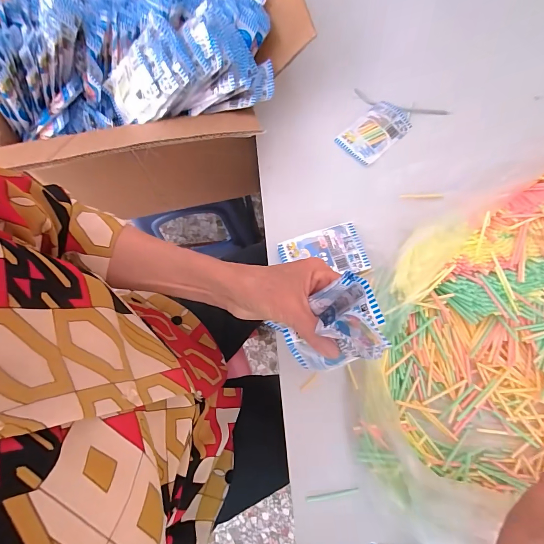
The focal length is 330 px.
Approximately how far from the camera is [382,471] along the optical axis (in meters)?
0.35

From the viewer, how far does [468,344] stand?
0.38 metres

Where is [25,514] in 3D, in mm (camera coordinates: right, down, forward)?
(-130, 127, 172)

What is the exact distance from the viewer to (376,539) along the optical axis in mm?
349

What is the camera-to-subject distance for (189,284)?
316 mm

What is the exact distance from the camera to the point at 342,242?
432mm

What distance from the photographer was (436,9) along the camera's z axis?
110.5 centimetres

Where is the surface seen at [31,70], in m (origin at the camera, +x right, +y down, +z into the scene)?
(-0.335, -0.281, 0.460)

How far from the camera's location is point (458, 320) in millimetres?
388

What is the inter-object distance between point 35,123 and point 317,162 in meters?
0.45

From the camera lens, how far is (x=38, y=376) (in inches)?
8.15

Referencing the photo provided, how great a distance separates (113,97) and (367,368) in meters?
0.53

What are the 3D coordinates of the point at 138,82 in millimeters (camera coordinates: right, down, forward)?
(-181, -258, 447)

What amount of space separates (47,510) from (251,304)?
0.18 metres

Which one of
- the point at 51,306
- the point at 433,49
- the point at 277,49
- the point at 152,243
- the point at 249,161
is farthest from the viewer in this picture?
the point at 433,49

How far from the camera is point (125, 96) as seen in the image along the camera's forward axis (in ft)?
1.55

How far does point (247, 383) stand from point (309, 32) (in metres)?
0.56

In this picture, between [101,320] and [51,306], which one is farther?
[101,320]

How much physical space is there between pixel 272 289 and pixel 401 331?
193 mm

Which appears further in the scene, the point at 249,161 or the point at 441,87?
the point at 441,87

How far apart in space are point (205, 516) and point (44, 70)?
0.67m

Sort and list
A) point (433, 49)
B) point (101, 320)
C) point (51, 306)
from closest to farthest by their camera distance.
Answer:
point (51, 306)
point (101, 320)
point (433, 49)

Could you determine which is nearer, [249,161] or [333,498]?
[333,498]
